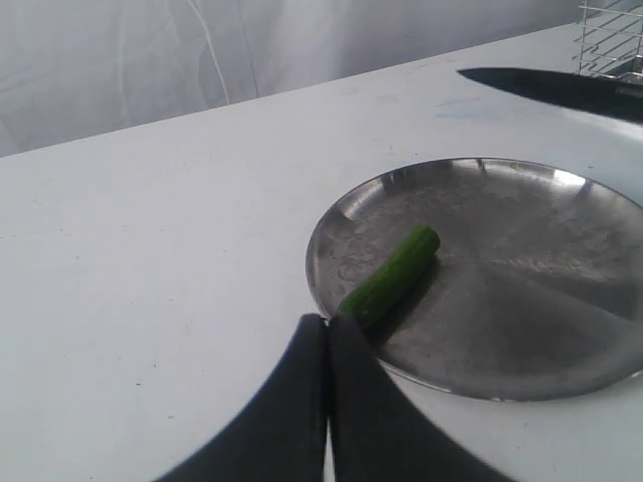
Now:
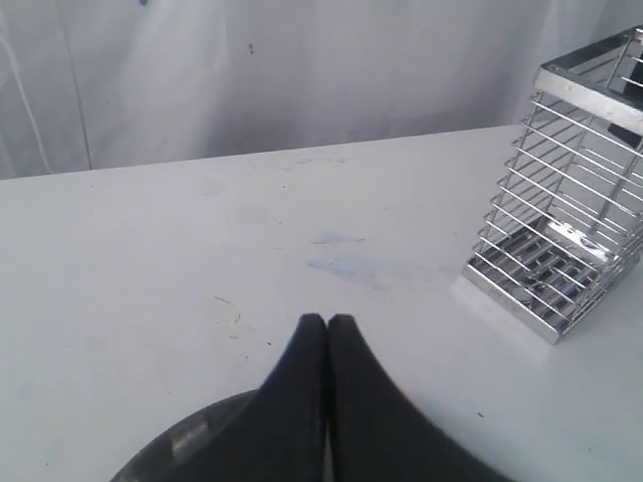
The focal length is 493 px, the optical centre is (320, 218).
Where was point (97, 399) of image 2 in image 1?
[309, 186]
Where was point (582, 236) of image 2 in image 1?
out of view
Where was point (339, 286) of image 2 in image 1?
[463, 123]
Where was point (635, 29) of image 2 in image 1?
out of view
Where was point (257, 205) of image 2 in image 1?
[389, 94]
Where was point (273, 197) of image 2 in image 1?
[400, 89]
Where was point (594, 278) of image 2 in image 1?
out of view
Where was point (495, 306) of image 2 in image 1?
[600, 116]
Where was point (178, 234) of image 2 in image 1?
[335, 116]
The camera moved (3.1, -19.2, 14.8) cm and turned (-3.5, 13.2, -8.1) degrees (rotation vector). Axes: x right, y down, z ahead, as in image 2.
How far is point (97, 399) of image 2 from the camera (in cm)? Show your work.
In image 1: (309, 186)
Lens distortion: small
With the camera's turn undone = (309, 186) rotated by (3.5, -13.2, 8.1) degrees = (200, 145)
Disparity in y = 145 - 399 = -254 px
Pixels from centre = 145 - 218 = -73 px
Depth = (focal length * move down - pixels from centre * move ahead) / disparity = (493 * (-19.2) - (-73) * 14.8) / (-254) = (-9465.6 - (-1080.4)) / (-254) = -8385.2 / (-254) = 33.0 cm
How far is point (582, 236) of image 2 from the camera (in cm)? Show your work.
In image 1: out of view, so can't triangulate
Depth ≈ 53.2 cm
